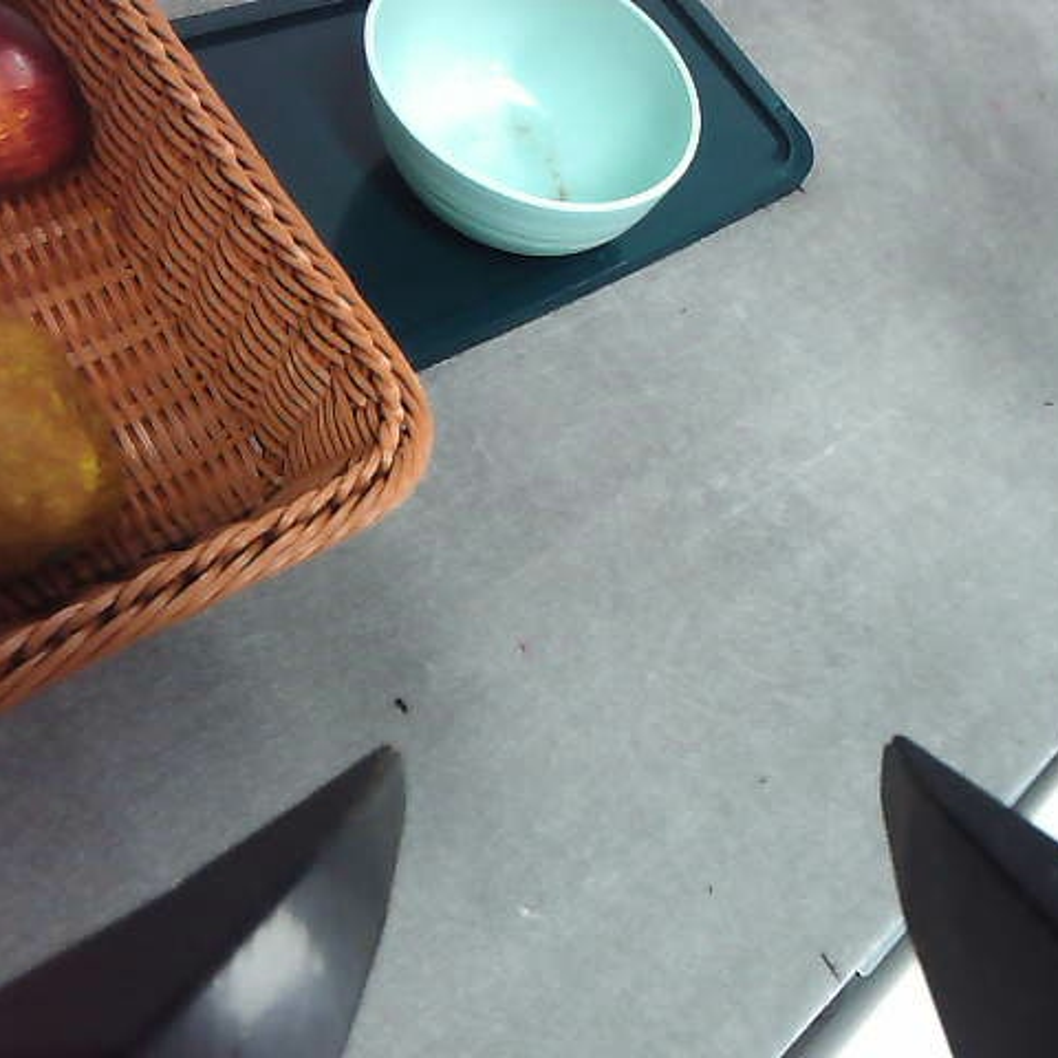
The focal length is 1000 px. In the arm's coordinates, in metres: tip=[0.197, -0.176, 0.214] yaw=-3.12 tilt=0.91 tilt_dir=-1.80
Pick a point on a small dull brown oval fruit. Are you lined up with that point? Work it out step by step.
Small dull brown oval fruit: pixel (3, 439)
Going straight down, the gripper lands at: (452, 955)
Error right in the image ≈ -0.126 m
Error up in the image ≈ 0.105 m
Image right, in the arm's axes = (cos(yaw), sin(yaw)) = (cos(-3.12), sin(-3.12)) = (-1.000, -0.022)
Image up, in the arm's axes = (-sin(yaw), cos(yaw)) = (0.022, -1.000)
Move = error right × image right + error up × image up = -0.126 × (-1.000, -0.022) + 0.105 × (0.022, -1.000) = (0.128, -0.102) m
Goal = tip + move = (0.197, -0.176) + (0.128, -0.102) = (0.325, -0.278) m
Distance to move = √(0.128² + (-0.102)²) = 0.164 m
Lined up (within 0.02 m)? 0.164 ≥ 0.02, so no
